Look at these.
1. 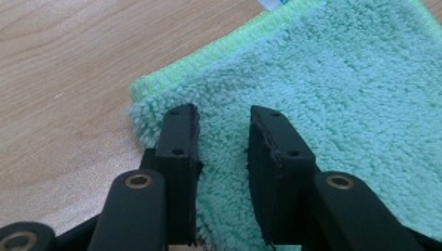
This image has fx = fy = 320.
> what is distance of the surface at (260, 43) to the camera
Close to 11.6 cm.
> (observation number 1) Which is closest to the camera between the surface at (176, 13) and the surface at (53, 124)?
That's the surface at (53, 124).
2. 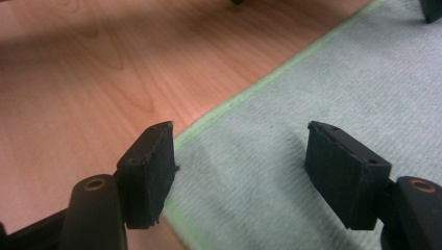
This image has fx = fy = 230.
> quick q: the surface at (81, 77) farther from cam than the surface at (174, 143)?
yes
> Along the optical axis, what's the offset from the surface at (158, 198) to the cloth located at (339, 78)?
Looks like 6.1 cm.
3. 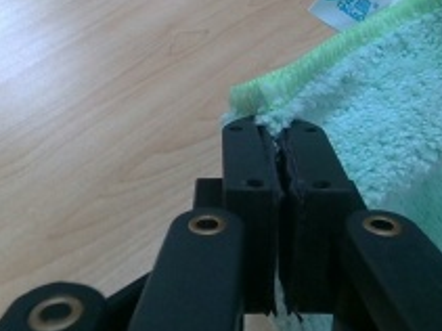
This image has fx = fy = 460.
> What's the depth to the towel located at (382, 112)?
Roughly 11.7 cm.
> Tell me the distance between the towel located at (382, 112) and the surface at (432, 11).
roughly 4.1 cm
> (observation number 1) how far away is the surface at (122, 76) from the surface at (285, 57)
Approximately 6.1 cm.
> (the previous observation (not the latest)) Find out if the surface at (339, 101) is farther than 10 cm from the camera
yes
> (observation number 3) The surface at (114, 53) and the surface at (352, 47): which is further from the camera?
The surface at (114, 53).
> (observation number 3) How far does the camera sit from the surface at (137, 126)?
The camera is 23.8 cm from the surface at (137, 126).
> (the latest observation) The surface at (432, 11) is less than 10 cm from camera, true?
no
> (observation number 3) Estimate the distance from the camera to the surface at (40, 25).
Close to 29.1 cm.
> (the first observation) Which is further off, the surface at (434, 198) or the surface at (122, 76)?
The farther one is the surface at (122, 76).
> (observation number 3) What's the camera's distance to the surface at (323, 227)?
Its depth is about 7.8 cm.
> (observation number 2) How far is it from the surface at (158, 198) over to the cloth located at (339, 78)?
Roughly 12.1 cm in a straight line.
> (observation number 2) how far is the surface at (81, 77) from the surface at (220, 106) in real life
Around 8.8 cm, point to point.
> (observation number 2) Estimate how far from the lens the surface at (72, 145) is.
About 11.5 cm.
